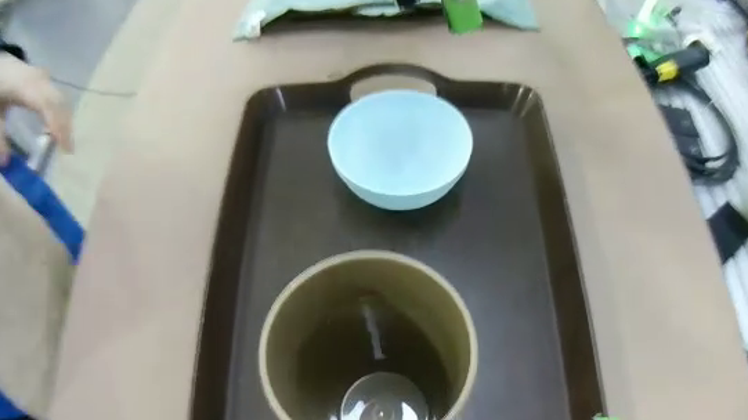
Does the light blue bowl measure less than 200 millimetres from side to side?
Yes
